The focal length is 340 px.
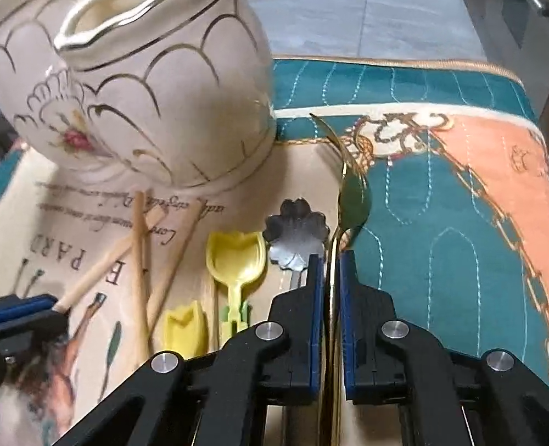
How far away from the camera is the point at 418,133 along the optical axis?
0.150 meters

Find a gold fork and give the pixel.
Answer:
(352, 193)

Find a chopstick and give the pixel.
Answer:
[112,258]

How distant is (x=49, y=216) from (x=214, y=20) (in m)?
0.174

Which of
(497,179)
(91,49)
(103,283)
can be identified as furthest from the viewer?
(103,283)

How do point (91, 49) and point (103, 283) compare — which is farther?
point (103, 283)

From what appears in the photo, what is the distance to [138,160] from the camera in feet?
0.431

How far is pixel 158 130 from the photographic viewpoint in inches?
4.59

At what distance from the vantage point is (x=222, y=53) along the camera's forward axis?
110 millimetres

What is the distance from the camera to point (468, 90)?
0.155 meters

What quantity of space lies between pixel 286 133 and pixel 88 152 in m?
0.111

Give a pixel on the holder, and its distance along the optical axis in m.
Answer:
(167,93), 0.108 m

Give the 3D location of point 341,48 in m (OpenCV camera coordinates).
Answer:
(0.219, -0.603, 1.045)

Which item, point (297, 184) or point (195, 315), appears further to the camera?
point (297, 184)

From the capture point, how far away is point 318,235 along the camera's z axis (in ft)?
0.439

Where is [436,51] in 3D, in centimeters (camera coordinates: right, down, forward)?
(52.9, -57.1, 93.3)

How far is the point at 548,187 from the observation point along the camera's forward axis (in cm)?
11.9

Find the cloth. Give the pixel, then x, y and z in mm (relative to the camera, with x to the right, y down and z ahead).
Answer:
(442, 232), at (67, 5, 124)

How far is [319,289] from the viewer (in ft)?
0.327

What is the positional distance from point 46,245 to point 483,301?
0.772 feet

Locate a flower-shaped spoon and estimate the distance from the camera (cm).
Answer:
(297, 232), 13.6 cm

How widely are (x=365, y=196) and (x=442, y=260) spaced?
0.043 metres
